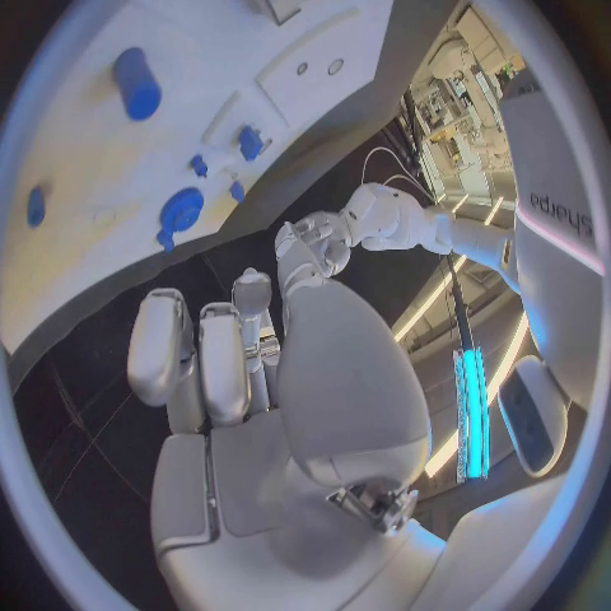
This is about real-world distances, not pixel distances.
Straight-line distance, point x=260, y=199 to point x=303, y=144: 158 mm.
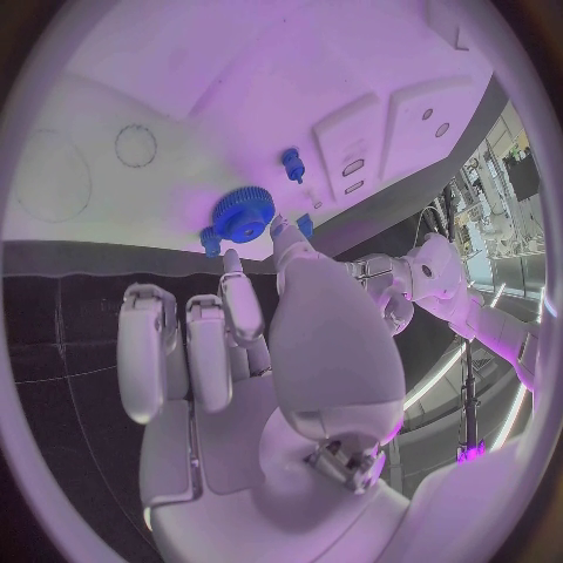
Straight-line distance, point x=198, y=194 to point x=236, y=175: 32 mm.
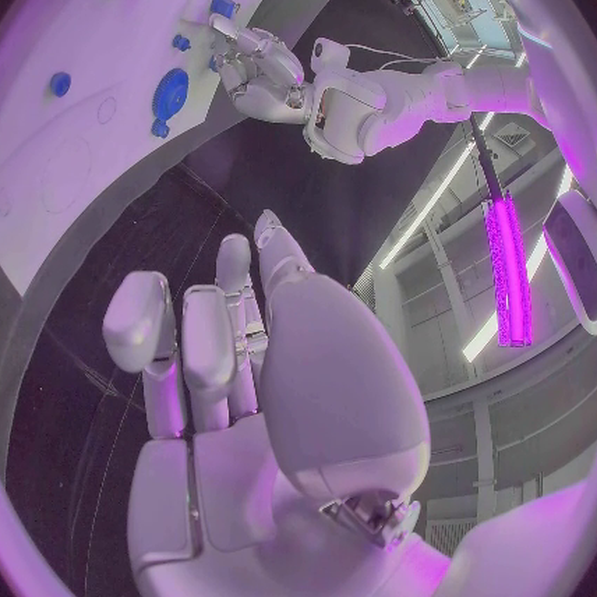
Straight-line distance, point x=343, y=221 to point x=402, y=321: 1897 mm.
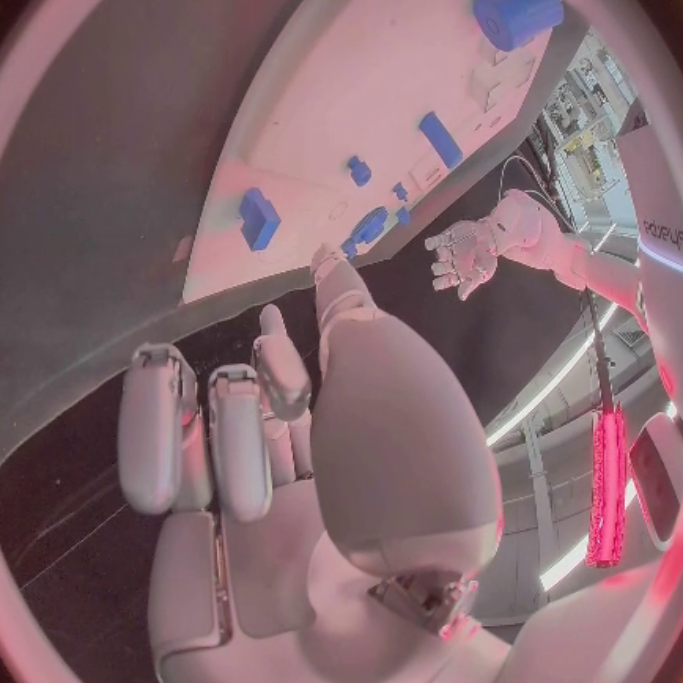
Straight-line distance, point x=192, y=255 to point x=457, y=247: 401 mm.
